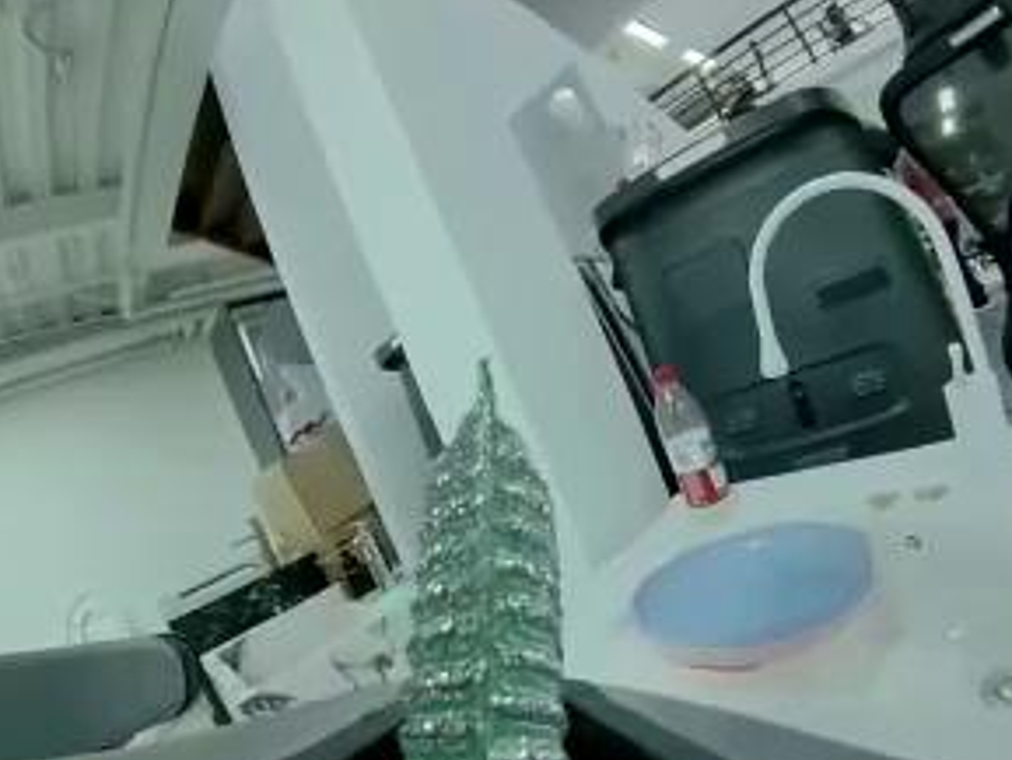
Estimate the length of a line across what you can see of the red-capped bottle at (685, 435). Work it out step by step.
True size ~ 18.6 cm
Endpoints: (661, 370), (710, 501)
Size in the image = sqrt((710 - 661)**2 + (501 - 370)**2) = 140 px
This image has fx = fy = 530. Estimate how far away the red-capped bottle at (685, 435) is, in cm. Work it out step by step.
Depth = focal length * true size / size in the image = 530 * 18.6 / 140 = 70.4 cm
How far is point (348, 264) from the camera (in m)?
1.570
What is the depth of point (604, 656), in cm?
50.8
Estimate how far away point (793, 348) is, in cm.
82.7
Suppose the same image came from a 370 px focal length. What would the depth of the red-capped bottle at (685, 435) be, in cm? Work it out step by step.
Depth = focal length * true size / size in the image = 370 * 18.6 / 140 = 49.2 cm
